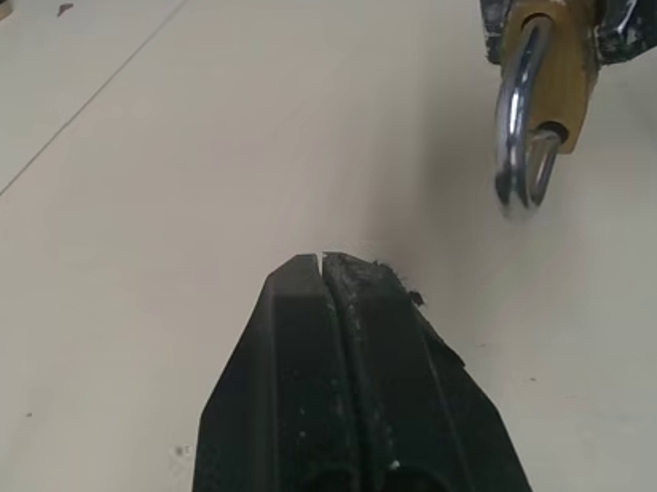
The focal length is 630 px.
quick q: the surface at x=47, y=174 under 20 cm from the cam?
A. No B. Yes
A.
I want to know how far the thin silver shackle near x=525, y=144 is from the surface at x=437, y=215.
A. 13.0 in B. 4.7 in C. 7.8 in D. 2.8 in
C.
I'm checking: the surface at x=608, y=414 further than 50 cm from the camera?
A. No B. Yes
A.
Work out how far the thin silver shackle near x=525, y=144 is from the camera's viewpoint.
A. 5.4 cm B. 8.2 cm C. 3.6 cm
B.
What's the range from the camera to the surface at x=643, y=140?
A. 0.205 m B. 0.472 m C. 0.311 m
C.
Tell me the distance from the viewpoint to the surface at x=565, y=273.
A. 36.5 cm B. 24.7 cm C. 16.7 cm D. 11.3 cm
B.
